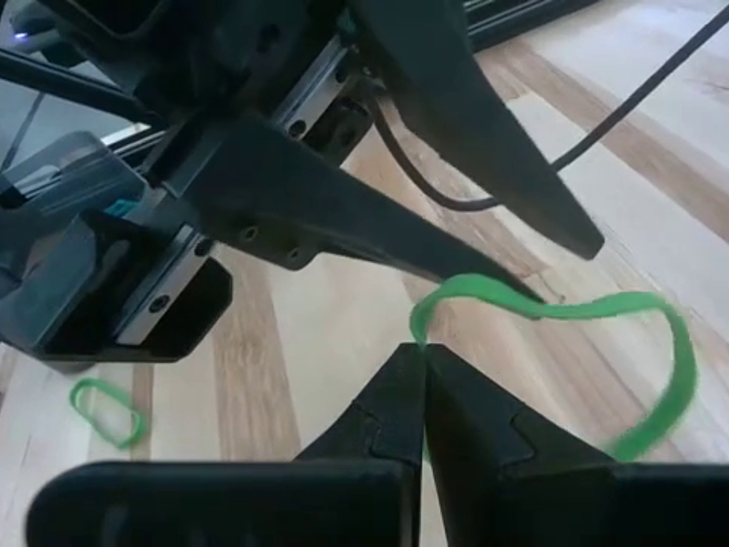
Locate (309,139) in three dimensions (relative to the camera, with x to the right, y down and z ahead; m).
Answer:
(-0.016, -0.039, 0.143)

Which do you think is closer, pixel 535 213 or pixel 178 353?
pixel 535 213

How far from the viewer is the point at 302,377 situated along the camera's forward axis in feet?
0.971

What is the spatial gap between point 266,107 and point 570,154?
0.912 feet

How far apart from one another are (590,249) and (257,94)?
0.288ft

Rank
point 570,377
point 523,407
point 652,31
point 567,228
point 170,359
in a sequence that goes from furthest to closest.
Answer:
point 652,31 > point 570,377 > point 170,359 > point 567,228 > point 523,407

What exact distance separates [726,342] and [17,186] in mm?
543

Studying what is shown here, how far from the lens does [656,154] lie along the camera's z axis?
331mm

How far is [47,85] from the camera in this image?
42.2 centimetres

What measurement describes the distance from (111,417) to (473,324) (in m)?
0.237

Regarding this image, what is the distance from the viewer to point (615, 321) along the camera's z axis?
260 mm

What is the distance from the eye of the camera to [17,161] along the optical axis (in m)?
0.459

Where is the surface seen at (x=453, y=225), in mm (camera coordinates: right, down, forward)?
(62, -33, 344)

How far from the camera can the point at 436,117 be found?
0.359 ft

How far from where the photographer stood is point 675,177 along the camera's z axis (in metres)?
0.313

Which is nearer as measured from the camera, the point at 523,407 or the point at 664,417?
the point at 523,407

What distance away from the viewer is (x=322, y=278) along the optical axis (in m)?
0.347

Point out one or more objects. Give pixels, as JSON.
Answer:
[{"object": "bright green band", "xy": [602, 312]}]
